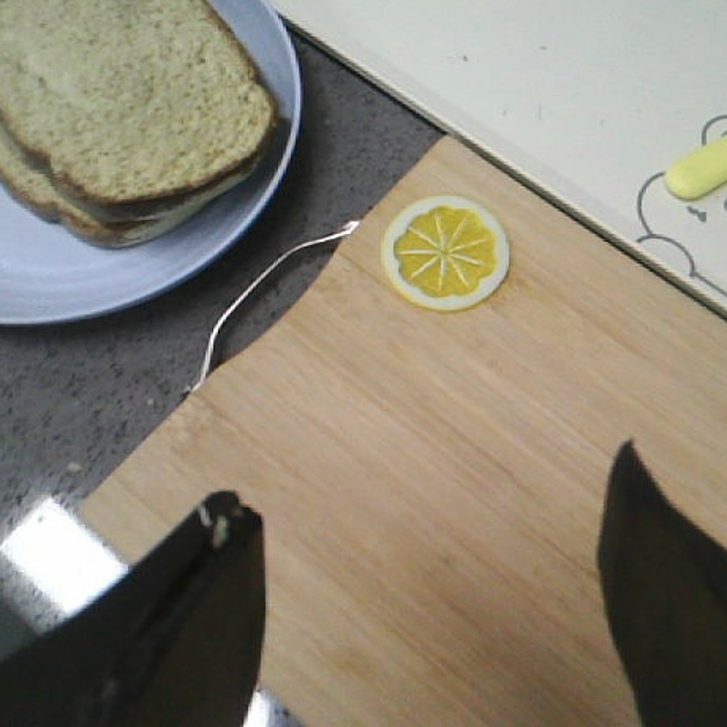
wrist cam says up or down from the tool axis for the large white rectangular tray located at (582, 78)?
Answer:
up
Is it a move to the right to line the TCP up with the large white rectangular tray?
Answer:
Yes.
